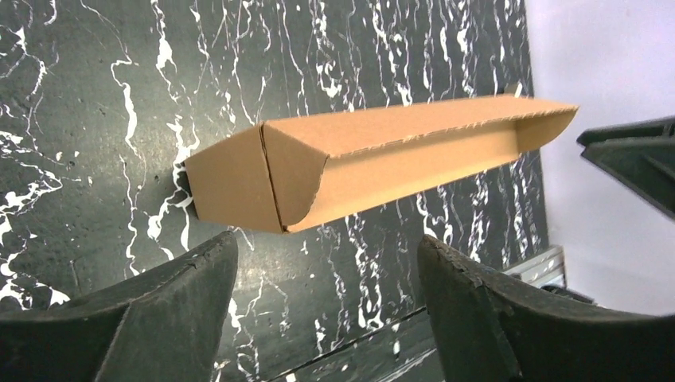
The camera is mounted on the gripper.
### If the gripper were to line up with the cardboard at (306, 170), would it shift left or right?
Left, that's it.

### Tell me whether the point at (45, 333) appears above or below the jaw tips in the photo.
In the photo, the point at (45, 333) is below the jaw tips.

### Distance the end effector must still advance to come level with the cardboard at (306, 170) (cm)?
3.5 cm in the pointing direction.

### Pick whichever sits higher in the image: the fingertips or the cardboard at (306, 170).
In the image, the cardboard at (306, 170) appears higher than the fingertips.

